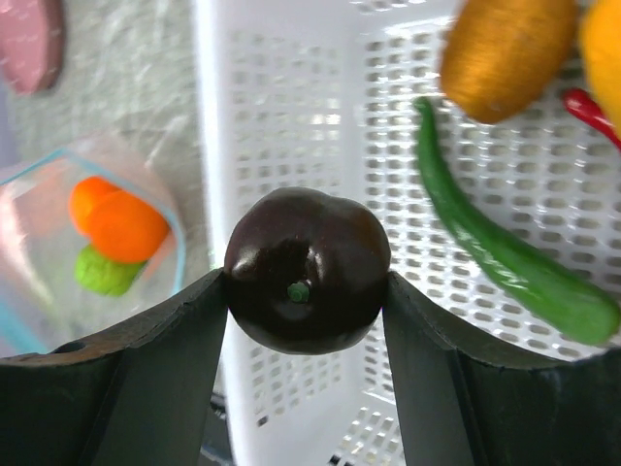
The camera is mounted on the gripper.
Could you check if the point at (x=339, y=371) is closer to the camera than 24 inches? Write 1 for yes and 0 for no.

1

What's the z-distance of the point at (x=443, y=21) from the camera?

8.7 inches, roughly.

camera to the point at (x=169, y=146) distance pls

The point at (x=169, y=146) sits about 15.8 inches away.

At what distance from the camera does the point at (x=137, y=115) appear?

The point at (x=137, y=115) sits about 16.7 inches away.

